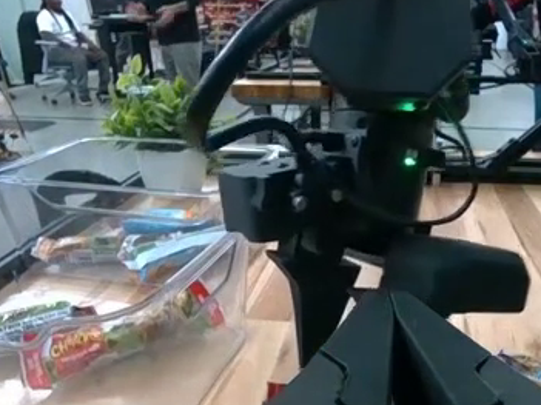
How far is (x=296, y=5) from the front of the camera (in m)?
0.176

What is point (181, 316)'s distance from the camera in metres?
0.358

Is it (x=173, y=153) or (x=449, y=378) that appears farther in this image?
(x=173, y=153)

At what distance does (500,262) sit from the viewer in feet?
0.663

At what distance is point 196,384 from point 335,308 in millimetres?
117

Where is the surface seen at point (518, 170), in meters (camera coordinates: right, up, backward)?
(0.372, 0.050, -0.706)

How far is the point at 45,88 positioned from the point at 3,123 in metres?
0.505

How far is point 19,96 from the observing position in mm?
4543

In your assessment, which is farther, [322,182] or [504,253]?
[322,182]

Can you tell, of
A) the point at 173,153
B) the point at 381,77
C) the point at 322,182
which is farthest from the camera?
the point at 173,153

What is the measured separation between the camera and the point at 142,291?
473mm

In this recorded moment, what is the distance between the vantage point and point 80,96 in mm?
4549

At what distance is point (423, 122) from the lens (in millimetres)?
243

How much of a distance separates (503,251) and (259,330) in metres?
0.238

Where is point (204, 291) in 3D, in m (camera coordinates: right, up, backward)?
(-0.046, -0.064, -0.366)

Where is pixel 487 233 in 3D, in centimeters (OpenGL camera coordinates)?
(25.0, -3.5, -54.5)

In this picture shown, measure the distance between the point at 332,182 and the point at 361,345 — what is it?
0.167 meters

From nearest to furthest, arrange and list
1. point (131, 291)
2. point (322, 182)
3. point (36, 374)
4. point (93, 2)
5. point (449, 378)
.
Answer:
point (449, 378) < point (322, 182) < point (36, 374) < point (131, 291) < point (93, 2)

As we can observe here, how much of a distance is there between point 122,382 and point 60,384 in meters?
0.040

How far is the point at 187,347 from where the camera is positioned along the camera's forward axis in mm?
388

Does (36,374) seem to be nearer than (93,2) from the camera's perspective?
Yes

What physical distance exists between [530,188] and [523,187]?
12 millimetres

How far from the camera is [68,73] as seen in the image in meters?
4.528
